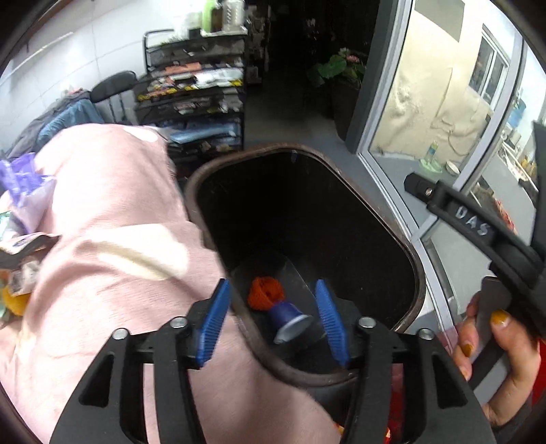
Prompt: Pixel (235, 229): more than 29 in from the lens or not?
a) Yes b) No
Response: b

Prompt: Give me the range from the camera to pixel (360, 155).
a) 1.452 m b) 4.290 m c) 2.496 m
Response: a

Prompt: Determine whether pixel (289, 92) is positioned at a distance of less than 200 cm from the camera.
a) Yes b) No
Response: b

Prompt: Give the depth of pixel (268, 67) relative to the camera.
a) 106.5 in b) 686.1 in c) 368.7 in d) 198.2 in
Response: a

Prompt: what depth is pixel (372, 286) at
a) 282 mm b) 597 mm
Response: a

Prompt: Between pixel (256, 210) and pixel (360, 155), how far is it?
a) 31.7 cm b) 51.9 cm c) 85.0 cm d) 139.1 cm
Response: d

